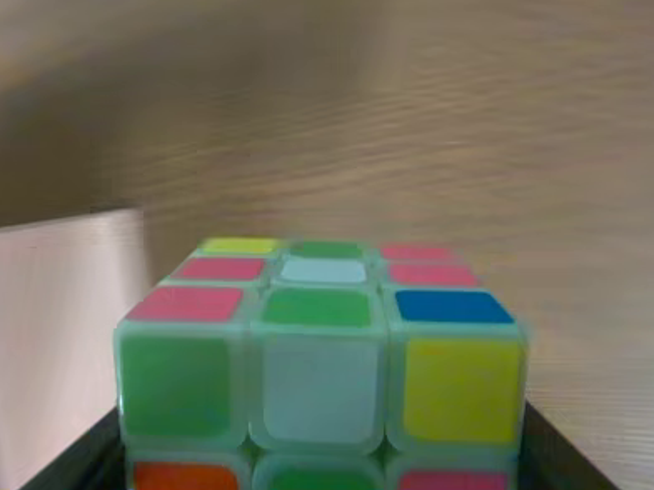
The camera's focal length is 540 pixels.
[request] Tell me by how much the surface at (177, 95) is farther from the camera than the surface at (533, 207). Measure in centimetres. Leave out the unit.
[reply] 5.5
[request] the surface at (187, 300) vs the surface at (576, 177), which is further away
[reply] surface at (576, 177)
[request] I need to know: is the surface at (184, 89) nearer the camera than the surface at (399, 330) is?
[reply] no
